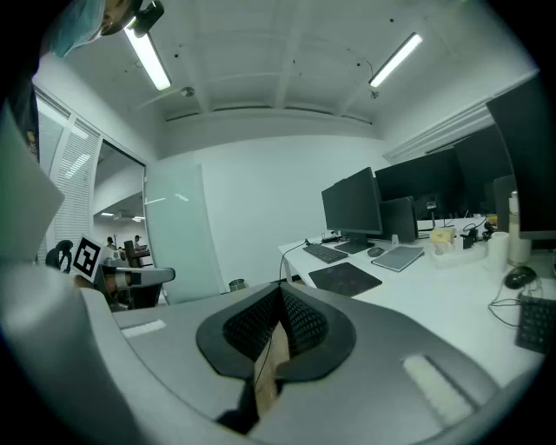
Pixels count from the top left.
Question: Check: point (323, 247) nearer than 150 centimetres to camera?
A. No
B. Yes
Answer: B

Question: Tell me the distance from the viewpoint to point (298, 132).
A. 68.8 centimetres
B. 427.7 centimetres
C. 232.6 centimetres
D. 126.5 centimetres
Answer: C

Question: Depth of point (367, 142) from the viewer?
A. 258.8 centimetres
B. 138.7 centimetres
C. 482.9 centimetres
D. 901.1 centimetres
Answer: A

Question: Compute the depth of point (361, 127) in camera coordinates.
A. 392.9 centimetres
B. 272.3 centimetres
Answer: B

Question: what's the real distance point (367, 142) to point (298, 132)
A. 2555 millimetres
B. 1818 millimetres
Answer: B

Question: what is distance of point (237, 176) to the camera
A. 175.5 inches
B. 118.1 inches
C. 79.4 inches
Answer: C

